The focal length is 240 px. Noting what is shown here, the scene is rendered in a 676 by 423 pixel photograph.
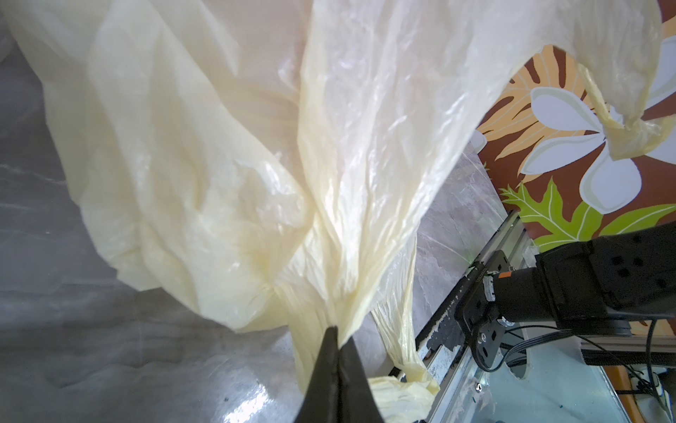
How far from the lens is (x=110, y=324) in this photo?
121mm

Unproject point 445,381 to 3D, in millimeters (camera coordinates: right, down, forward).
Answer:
(115, 168, 247)

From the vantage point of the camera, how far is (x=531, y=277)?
30.1 cm

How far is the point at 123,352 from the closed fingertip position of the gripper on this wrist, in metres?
0.11

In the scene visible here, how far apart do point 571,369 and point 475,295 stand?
0.33 meters

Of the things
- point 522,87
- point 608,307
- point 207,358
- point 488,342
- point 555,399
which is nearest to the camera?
point 207,358

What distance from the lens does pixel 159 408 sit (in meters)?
0.12

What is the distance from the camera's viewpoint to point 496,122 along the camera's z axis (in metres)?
0.55

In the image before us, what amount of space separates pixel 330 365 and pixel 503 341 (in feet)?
1.18

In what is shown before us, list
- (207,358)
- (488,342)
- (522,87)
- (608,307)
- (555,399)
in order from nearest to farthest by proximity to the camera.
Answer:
(207,358)
(608,307)
(488,342)
(555,399)
(522,87)

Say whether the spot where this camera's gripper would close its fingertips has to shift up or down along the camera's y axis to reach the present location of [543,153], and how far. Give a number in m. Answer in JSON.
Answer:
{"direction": "up", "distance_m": 0.162}

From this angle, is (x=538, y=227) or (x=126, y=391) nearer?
(x=126, y=391)

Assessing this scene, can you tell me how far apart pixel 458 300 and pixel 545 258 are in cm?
11.6

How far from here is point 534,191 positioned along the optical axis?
53.0 centimetres

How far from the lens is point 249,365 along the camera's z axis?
0.15 m

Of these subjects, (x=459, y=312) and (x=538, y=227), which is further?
(x=538, y=227)

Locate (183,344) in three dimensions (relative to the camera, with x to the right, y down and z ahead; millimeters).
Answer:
(-87, 72, 135)

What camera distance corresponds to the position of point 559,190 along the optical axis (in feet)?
1.64

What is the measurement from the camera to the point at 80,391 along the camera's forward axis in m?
0.11

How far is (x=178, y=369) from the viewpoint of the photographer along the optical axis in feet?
0.43

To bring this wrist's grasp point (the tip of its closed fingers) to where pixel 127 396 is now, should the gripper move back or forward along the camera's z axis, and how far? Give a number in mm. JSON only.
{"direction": "forward", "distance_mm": 22}

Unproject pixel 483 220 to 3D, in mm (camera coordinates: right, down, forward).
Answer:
(273, 19, 440)

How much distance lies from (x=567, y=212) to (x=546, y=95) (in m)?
0.23

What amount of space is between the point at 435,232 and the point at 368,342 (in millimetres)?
183

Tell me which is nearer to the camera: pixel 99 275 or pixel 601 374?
pixel 99 275

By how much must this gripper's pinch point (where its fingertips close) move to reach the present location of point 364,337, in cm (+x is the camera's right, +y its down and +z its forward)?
(2.5, 5.4, 11.2)

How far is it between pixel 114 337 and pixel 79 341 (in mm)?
13
